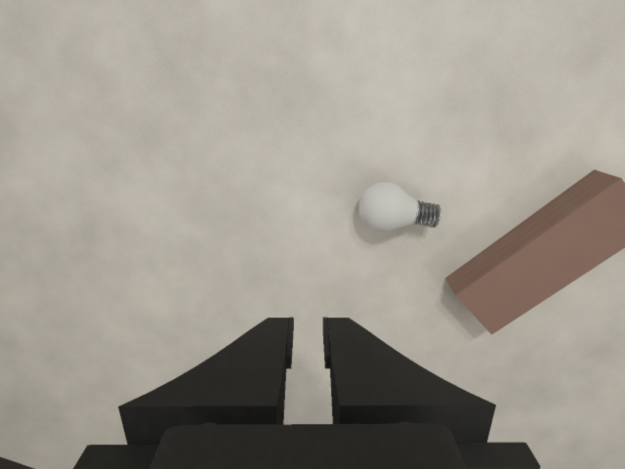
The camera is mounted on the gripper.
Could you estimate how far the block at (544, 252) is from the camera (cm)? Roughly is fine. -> 21 cm
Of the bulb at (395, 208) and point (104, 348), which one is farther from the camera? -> point (104, 348)
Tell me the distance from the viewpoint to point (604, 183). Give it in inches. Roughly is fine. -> 8 in
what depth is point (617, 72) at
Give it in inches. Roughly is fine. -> 8 in
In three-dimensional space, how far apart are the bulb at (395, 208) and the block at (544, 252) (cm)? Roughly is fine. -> 9 cm
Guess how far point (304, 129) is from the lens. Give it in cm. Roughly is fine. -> 21 cm
